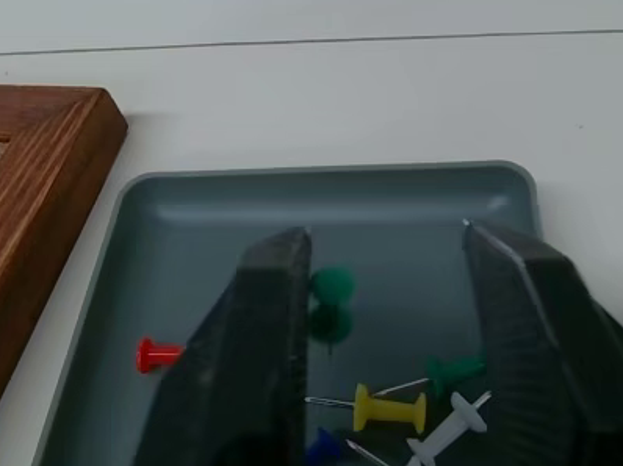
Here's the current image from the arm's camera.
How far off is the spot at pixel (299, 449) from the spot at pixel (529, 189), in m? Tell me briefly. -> Roughly 0.090 m in a straight line.
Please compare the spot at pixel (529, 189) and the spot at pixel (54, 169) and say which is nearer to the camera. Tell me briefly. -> It looks like the spot at pixel (529, 189) is nearer.
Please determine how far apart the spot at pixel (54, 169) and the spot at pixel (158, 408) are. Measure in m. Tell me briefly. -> Estimated: 0.114 m.
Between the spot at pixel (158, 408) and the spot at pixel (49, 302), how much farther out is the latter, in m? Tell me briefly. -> 0.093 m more distance.
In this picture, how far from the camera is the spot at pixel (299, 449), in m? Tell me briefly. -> About 0.069 m from the camera.
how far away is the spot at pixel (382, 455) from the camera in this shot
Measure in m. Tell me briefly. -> I'd estimate 0.127 m.
